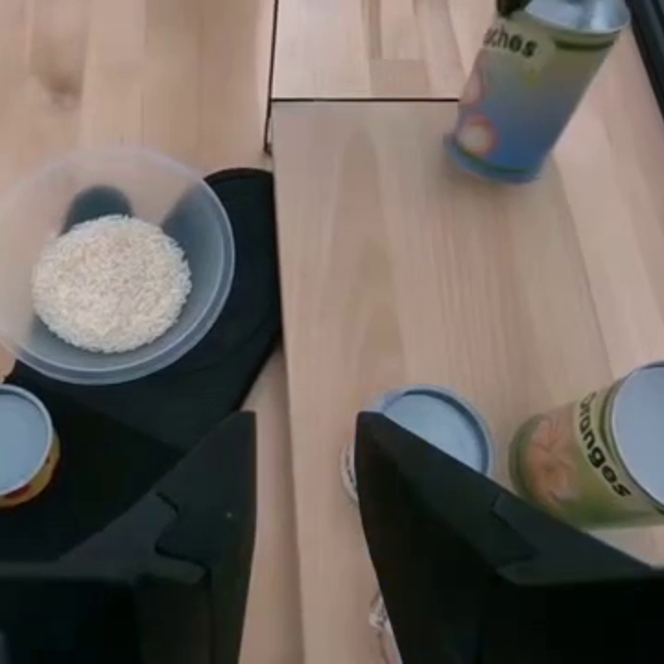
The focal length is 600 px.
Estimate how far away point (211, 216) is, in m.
0.378
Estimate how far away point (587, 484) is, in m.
0.276
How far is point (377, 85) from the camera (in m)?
0.493
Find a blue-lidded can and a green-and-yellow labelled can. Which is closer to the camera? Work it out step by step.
Blue-lidded can: pixel (548, 43), depth: about 30.9 cm
Green-and-yellow labelled can: pixel (650, 452), depth: about 25.0 cm
Depths: 25.0 < 30.9
Closer to the camera: green-and-yellow labelled can
